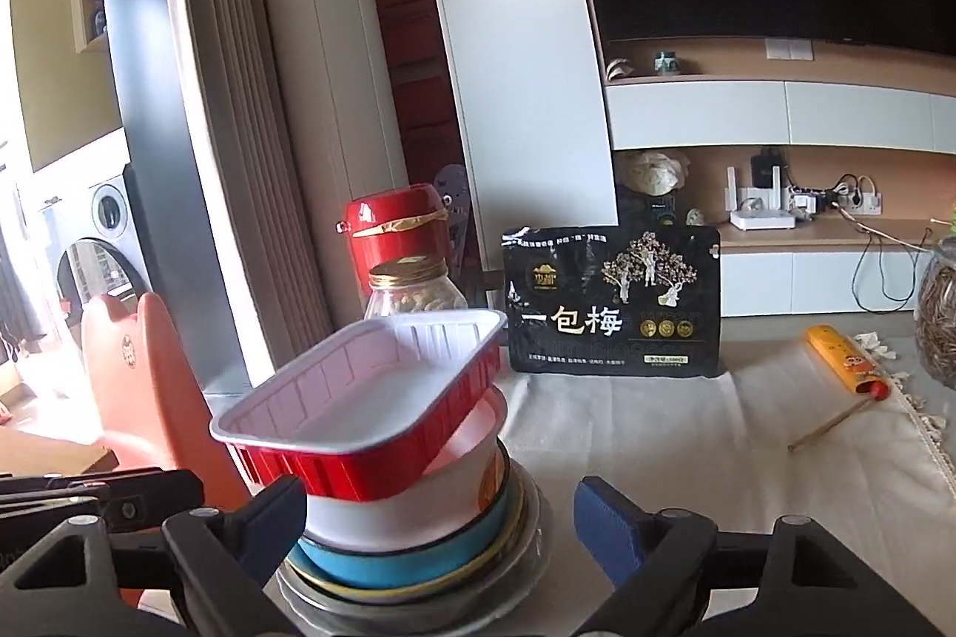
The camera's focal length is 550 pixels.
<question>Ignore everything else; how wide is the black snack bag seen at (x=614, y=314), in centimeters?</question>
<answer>About 16.3 centimeters, judging by the image.</answer>
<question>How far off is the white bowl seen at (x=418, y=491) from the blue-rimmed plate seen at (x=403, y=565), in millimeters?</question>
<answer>It comes to 47 millimeters.</answer>
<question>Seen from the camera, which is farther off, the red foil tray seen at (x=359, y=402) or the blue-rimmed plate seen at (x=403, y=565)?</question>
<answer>The red foil tray is further.</answer>
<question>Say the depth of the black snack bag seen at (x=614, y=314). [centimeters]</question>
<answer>Roughly 57.8 centimeters.</answer>
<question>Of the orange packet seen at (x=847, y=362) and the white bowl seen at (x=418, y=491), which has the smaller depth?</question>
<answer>That would be the white bowl.</answer>
